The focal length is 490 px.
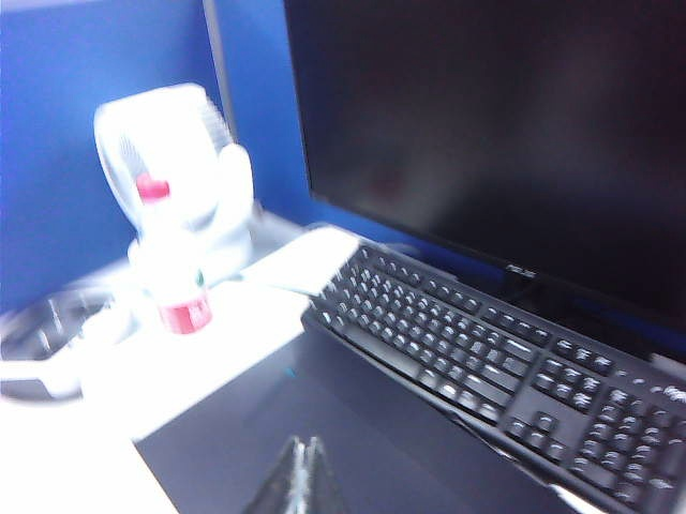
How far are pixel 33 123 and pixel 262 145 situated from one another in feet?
1.193

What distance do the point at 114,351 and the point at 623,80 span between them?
619mm

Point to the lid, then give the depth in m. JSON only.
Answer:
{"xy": [153, 189], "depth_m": 0.510}

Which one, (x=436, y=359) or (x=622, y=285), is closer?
(x=622, y=285)

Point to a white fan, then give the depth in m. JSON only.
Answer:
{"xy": [176, 162], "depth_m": 0.686}

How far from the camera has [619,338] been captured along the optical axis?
0.544 meters

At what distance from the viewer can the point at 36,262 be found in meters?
0.792

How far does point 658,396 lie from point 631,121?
267mm

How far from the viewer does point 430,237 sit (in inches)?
21.93

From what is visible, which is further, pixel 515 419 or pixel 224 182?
pixel 224 182

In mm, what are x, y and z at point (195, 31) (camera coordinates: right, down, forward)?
(-270, -394, 861)

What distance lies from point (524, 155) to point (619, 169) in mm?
76

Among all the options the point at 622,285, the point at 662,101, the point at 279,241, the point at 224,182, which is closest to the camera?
the point at 662,101

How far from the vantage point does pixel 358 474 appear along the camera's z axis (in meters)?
0.440

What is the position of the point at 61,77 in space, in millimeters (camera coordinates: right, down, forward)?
(-429, -266, 730)

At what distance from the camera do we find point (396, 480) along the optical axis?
434mm

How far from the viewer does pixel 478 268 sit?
0.670 metres

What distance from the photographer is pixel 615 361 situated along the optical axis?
0.491 metres

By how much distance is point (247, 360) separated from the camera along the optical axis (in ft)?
1.919
